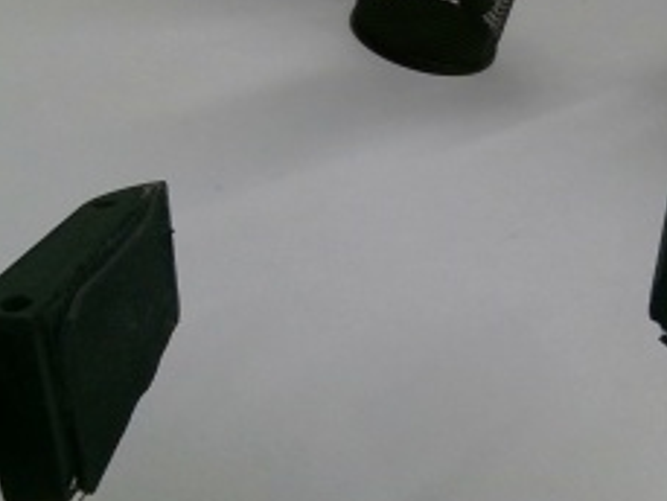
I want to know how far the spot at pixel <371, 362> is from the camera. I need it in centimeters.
Estimated at 19.0 centimeters.
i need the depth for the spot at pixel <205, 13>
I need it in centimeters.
That's 31.9 centimeters.
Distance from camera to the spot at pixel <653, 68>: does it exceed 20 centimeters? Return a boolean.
true
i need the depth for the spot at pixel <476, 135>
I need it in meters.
0.285 meters, roughly.
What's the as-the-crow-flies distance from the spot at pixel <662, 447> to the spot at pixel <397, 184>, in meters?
Roughly 0.129 meters in a straight line.
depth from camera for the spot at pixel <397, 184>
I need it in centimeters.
Around 25.0 centimeters.
